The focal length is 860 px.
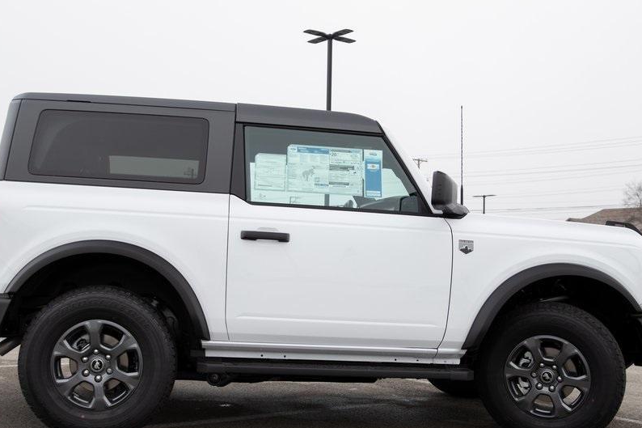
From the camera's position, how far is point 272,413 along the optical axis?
235 inches

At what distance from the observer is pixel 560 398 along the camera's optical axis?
5.12 metres

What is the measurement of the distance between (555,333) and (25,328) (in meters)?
3.23

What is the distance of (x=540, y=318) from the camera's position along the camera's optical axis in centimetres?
516

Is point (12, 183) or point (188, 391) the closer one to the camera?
point (12, 183)

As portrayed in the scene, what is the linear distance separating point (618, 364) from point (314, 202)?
2.03m

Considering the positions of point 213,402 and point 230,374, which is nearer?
point 230,374

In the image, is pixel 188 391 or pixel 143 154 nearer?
pixel 143 154

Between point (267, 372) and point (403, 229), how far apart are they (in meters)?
1.18

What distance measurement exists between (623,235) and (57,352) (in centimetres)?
355

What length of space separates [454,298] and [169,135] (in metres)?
1.98

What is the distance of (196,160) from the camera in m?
5.18

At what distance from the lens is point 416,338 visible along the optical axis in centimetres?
512

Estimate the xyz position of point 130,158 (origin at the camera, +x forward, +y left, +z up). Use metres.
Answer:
(5.15, 1.15, 0.33)

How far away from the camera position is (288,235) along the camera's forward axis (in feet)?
16.5

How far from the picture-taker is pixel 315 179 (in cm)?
522

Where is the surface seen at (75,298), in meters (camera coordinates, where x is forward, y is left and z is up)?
(4.86, 1.40, -0.48)

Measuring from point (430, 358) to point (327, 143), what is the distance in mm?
1452

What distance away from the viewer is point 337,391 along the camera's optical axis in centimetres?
708

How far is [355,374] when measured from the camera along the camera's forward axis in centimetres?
503

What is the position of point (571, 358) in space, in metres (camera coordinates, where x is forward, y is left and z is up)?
(5.13, -1.49, -0.86)
